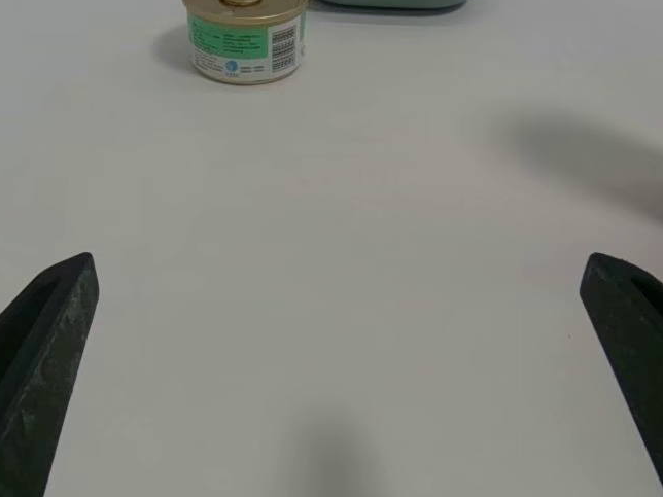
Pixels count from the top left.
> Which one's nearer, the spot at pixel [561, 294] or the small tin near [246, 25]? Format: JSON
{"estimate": "spot at pixel [561, 294]"}
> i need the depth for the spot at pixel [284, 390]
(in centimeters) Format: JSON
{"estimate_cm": 20.9}
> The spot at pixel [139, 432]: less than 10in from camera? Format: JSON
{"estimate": true}
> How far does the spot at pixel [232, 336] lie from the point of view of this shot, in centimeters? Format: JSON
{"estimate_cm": 22.4}
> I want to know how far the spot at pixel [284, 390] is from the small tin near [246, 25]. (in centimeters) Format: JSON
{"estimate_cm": 19.5}
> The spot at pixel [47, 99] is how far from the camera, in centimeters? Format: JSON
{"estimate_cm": 33.1}
